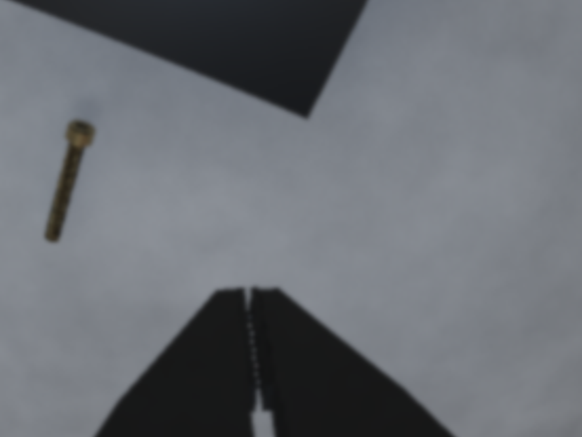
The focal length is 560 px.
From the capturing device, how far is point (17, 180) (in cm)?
14.5

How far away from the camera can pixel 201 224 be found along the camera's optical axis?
15.7cm

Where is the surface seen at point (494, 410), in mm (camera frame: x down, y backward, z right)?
(81, -217, 86)

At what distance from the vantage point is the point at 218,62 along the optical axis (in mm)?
103

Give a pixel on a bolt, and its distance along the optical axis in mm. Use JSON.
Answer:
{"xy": [68, 176], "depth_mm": 139}

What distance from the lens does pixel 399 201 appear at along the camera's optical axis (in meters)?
0.159

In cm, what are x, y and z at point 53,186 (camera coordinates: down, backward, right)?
(-0.8, -14.7, -6.6)

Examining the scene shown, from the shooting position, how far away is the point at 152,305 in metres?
0.171

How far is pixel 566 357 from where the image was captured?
20.6 cm

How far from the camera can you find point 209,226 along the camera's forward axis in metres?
0.158

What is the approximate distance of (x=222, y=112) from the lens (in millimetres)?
141
